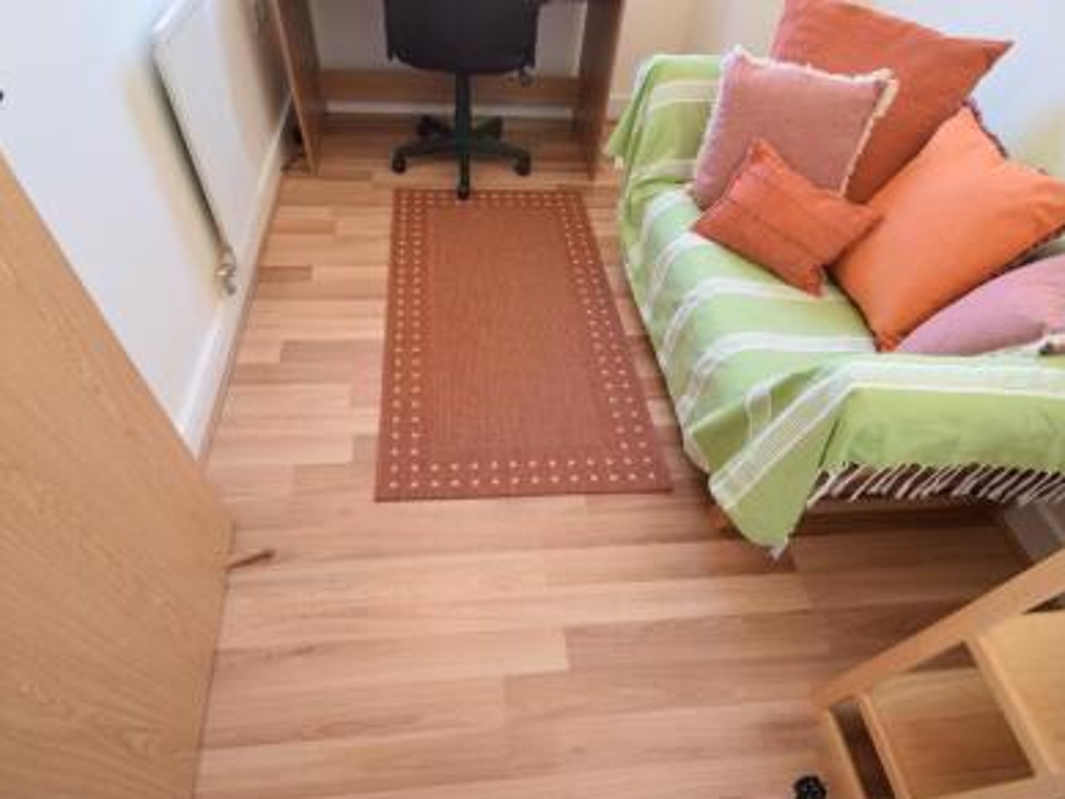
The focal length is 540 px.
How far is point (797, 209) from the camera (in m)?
1.46
